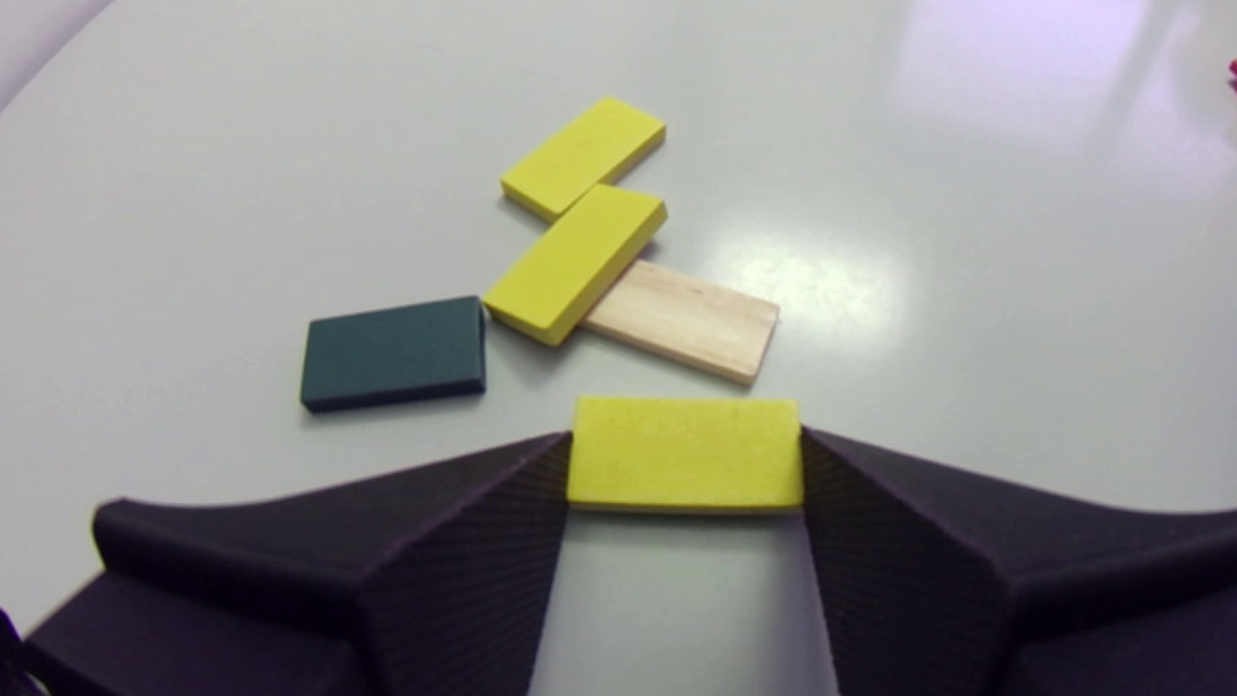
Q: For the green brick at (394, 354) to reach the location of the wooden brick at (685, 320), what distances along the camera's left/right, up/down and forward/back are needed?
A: Right by 6 centimetres; up by 1 centimetre; forward by 1 centimetre.
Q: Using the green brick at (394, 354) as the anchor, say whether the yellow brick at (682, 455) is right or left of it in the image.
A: Right.
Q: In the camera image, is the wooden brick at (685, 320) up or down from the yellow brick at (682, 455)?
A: Up.
